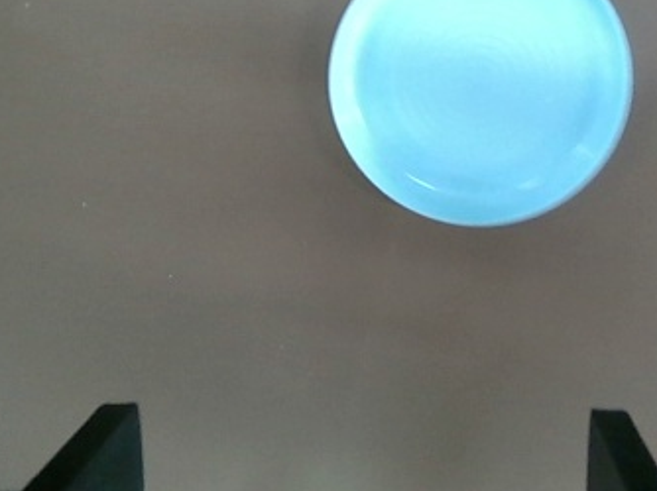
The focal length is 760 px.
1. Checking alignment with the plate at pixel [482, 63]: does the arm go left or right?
right
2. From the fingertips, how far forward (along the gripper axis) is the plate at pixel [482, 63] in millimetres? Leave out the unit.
329
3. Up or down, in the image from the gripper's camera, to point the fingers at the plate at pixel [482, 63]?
up
